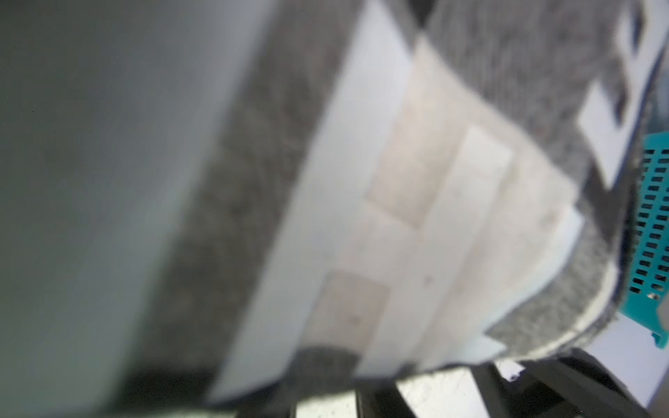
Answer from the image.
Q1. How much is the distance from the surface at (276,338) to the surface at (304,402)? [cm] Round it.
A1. Roughly 4 cm in a straight line.

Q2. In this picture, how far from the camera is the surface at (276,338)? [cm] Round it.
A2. About 5 cm from the camera.

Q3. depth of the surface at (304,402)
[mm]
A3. Maybe 70 mm.

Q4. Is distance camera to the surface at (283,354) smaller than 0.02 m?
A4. no

